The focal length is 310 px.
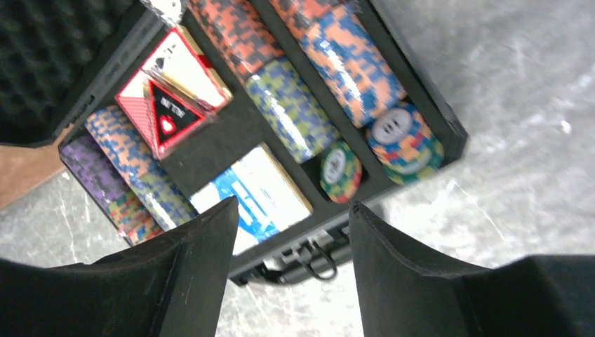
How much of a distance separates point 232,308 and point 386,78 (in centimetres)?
34.0

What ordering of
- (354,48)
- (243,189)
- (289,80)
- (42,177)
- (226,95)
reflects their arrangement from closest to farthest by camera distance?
(354,48) → (289,80) → (226,95) → (243,189) → (42,177)

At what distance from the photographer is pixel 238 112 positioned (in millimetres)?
234

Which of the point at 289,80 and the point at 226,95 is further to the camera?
the point at 226,95

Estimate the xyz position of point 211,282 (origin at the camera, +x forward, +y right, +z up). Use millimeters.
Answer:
(107, -32, -41)

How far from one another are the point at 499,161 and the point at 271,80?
18.9cm

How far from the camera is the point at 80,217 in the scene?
0.422 metres

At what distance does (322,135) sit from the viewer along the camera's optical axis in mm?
207

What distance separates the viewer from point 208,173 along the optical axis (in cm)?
26.1

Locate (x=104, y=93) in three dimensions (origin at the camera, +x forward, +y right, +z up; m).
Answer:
(0.269, -0.177, 0.065)

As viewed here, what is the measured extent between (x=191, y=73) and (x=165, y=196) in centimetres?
11.4

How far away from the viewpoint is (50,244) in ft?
1.525

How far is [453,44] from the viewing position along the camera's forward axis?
0.223 metres

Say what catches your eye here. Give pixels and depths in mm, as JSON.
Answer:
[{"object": "red triangle", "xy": [166, 114], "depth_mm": 236}, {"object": "blue card deck", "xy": [256, 193], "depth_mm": 243}]

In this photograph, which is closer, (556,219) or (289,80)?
(289,80)

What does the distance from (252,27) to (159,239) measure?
0.157 m

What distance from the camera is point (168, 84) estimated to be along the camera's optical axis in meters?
0.233

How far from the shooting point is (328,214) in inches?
9.40
